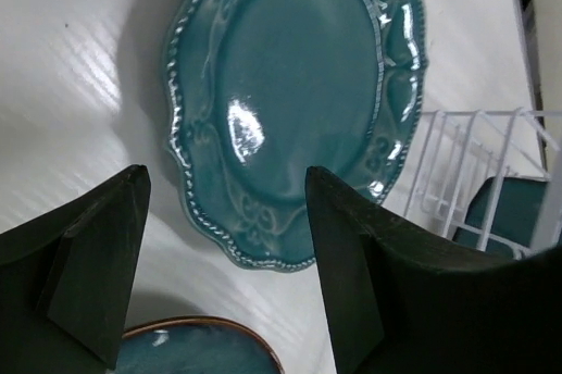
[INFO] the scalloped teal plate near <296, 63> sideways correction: Right 3.6 cm
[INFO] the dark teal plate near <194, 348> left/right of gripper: Left
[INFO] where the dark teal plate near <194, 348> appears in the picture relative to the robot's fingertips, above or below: Below
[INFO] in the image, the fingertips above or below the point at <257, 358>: Above
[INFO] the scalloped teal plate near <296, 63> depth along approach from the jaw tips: 9.3 cm
